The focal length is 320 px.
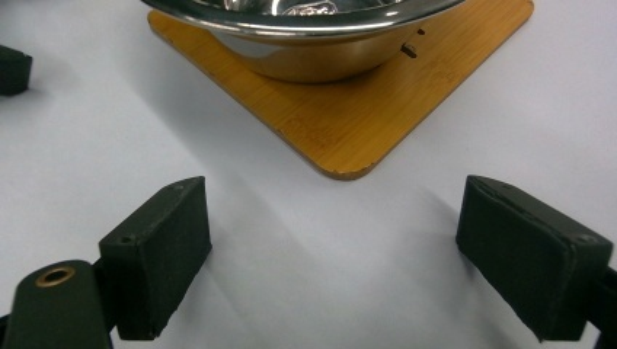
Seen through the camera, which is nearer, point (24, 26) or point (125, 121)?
point (125, 121)

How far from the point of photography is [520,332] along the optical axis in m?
0.088

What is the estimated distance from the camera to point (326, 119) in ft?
0.400

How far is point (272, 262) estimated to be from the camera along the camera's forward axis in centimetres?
10.0

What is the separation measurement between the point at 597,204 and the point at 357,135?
0.083m

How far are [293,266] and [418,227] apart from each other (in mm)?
43

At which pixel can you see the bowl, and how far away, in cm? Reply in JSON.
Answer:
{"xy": [313, 37], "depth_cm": 7.6}

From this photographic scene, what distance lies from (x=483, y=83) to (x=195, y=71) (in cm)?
12.5

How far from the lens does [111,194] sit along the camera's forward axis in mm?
114

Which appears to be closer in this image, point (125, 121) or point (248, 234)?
point (248, 234)

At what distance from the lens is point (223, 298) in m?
0.095

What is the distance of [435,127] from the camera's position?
0.122 metres

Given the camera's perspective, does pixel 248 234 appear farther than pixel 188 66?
No

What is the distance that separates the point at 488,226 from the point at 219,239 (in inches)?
3.10

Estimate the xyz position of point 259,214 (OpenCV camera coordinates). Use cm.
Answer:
(-1.6, 1.4, 10.8)

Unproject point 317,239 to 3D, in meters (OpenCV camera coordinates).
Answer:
(0.003, 0.021, 0.103)

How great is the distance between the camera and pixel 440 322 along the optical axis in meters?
0.090

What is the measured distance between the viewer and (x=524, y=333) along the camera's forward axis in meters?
0.088
